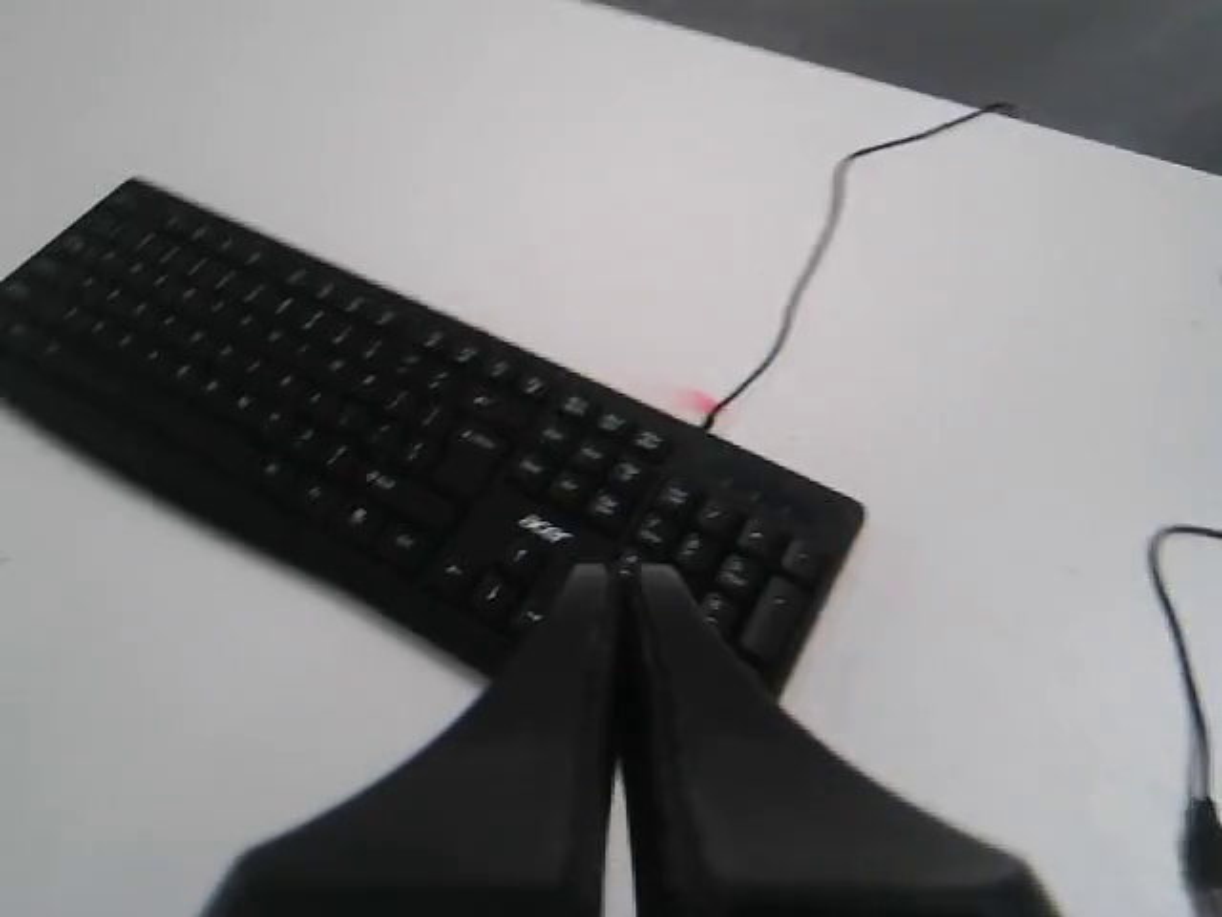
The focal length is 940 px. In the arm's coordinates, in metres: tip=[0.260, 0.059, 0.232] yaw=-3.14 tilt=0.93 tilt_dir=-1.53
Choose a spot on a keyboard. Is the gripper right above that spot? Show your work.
Keyboard: pixel (384, 447)
Going straight down, the gripper lands at: (628, 909)
Error right in the picture ~ -0.108 m
Error up in the picture ~ 0.180 m
Picture right, in the arm's axes = (cos(yaw), sin(yaw)) = (cos(-3.14), sin(-3.14)) = (-1.000, -0.002)
Picture up, in the arm's axes = (-sin(yaw), cos(yaw)) = (0.002, -1.000)
Move = error right * picture right + error up * picture up = -0.108 * (-1.000, -0.002) + 0.180 * (0.002, -1.000) = (0.108, -0.180) m
New position = tip + move = (0.260, 0.059) + (0.108, -0.180) = (0.368, -0.121) m
Distance to move = sqrt(0.108**2 + (-0.180)**2) = 0.210 m
Lined up (within 0.02 m)? 0.210 >= 0.02, so no
